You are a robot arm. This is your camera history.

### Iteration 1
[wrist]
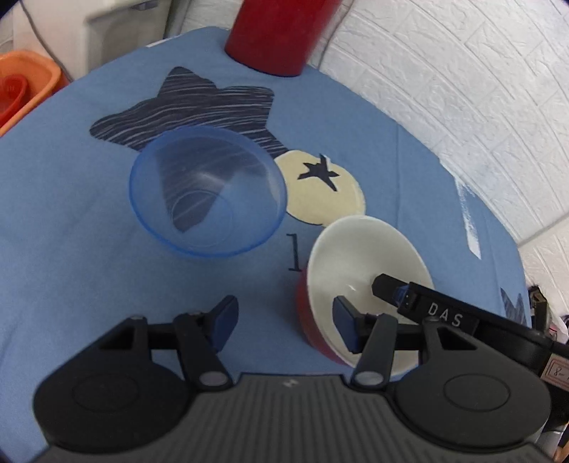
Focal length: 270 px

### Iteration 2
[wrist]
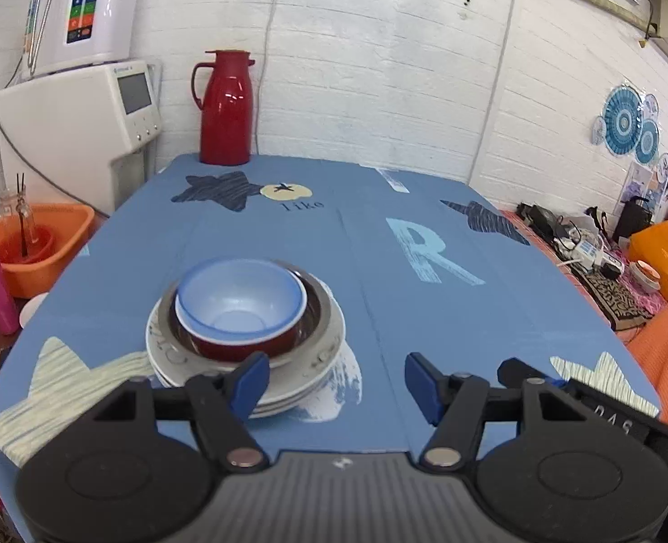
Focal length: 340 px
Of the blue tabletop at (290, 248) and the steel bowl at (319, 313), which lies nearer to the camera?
the steel bowl
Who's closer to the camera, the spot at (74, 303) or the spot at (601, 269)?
the spot at (74, 303)
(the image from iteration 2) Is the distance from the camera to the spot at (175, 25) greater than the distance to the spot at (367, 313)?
yes
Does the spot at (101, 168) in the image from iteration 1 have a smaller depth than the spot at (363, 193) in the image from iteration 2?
yes
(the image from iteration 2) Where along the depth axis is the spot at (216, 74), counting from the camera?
68.3 cm
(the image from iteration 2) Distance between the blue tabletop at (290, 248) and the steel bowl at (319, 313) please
23.3 cm
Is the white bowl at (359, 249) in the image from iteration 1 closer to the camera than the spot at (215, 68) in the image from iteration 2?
yes
